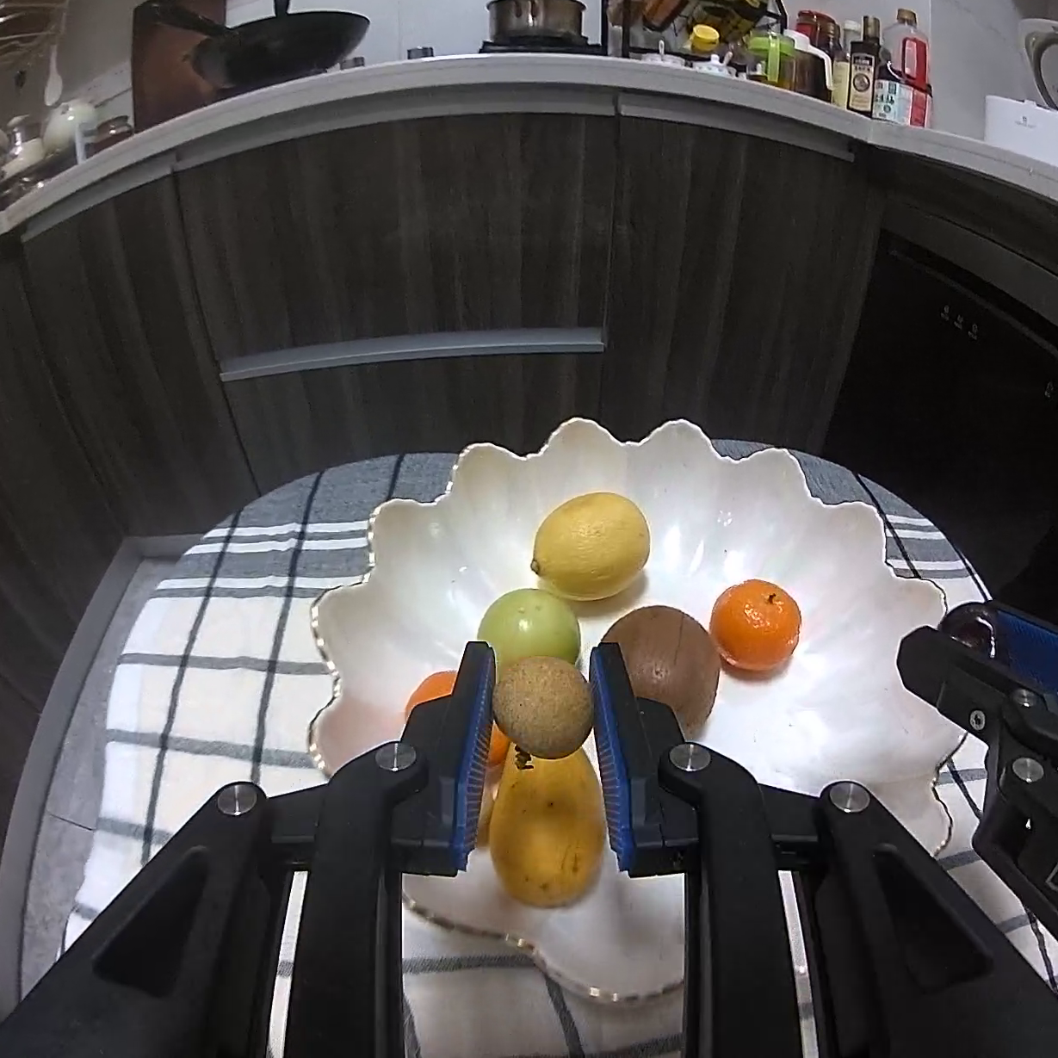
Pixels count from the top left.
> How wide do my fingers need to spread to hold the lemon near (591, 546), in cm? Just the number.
5.9
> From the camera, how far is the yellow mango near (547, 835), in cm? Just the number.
15.0
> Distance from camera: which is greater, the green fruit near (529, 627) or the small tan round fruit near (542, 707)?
green fruit
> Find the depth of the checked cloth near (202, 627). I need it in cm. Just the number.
27.0
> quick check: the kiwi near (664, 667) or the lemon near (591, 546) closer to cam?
kiwi
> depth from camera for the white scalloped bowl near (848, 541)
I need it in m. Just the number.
0.254
